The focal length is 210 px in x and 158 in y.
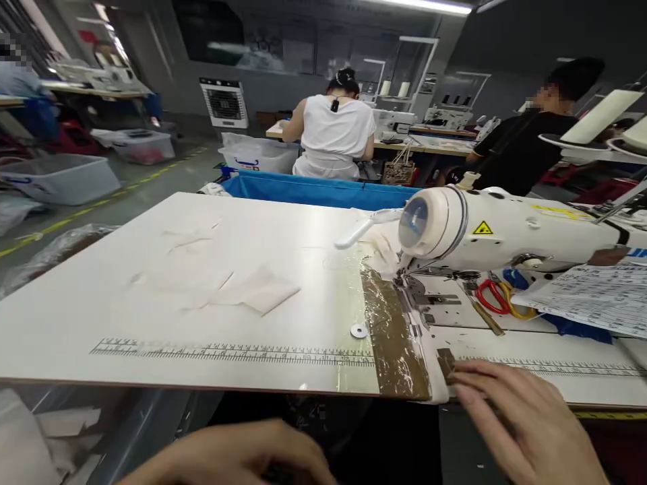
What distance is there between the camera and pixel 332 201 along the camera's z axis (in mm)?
876

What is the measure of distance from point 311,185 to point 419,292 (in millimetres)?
662

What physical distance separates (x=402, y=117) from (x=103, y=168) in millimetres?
2207

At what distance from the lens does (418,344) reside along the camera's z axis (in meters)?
0.30

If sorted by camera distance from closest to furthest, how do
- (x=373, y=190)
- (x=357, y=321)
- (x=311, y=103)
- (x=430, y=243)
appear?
(x=430, y=243) → (x=357, y=321) → (x=373, y=190) → (x=311, y=103)

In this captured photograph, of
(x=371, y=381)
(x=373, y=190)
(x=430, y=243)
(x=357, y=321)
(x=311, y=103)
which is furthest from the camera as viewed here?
(x=311, y=103)

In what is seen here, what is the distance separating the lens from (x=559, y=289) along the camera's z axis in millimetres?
264

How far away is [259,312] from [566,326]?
0.51 meters

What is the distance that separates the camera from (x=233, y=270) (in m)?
0.38

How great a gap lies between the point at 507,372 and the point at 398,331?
13.5cm

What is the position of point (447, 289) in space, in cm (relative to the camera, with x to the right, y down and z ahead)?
(23.8, 11.9, 39.8)

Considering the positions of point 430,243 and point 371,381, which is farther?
point 371,381

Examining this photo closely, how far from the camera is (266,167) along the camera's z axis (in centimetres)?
137.9

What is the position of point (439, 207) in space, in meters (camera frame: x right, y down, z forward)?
(0.120, -0.047, 0.214)

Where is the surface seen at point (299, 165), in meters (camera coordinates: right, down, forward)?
(-0.139, -0.600, 1.270)

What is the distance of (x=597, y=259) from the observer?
21.7cm

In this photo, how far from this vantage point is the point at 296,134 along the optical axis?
1156 mm

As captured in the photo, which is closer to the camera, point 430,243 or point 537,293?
point 430,243

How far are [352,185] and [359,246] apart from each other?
19.53 inches

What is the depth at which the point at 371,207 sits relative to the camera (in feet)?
2.98

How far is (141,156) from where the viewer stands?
1986 millimetres

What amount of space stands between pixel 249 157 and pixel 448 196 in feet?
4.47
